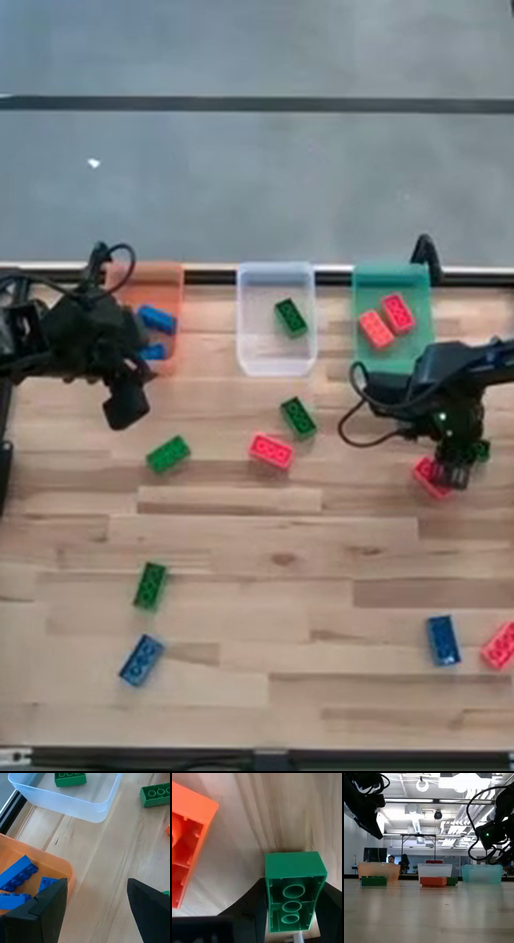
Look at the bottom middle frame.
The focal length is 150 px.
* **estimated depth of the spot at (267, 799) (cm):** 8
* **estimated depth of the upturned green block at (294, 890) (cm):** 9
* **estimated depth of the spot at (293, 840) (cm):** 9
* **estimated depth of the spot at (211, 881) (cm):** 12
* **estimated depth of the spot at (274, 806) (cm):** 8
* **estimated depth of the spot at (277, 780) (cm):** 7
